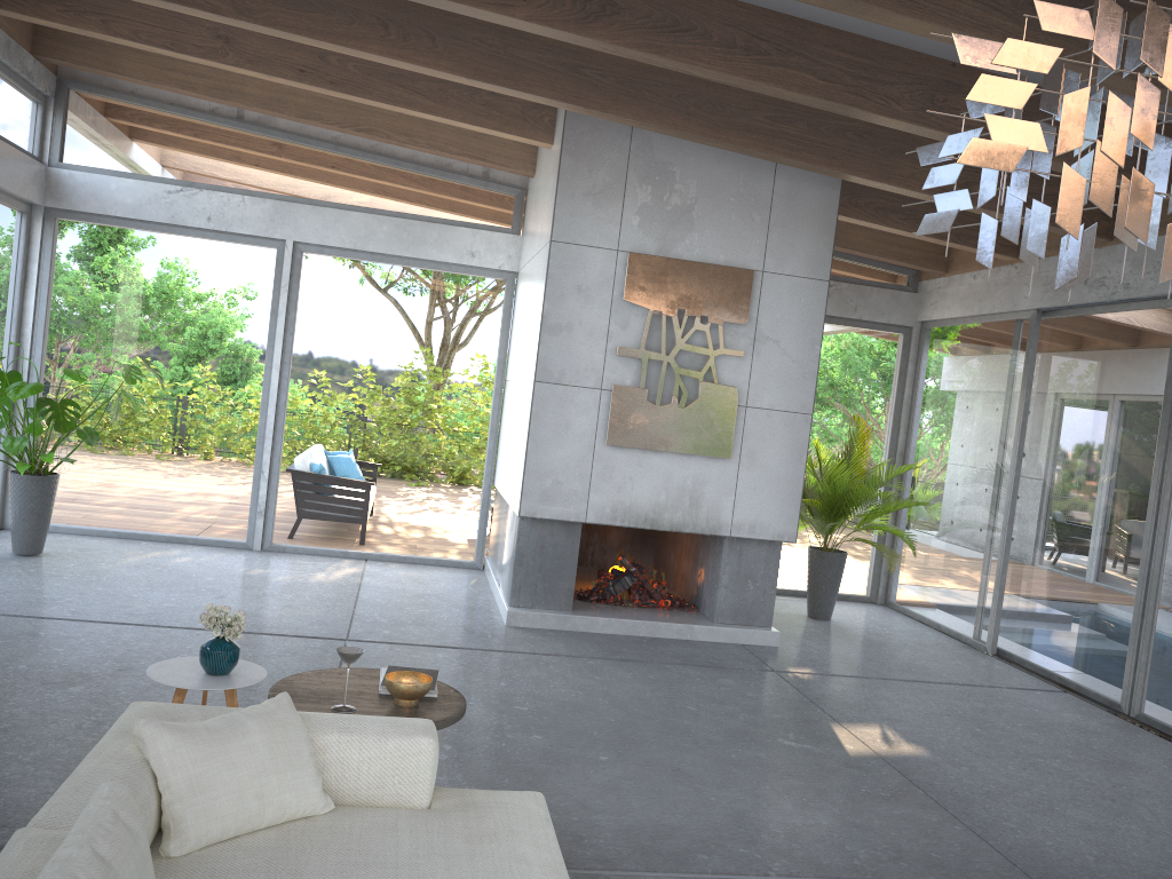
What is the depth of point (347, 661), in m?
3.54
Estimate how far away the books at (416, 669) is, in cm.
398.0
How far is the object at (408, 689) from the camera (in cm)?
374.2
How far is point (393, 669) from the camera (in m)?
3.98
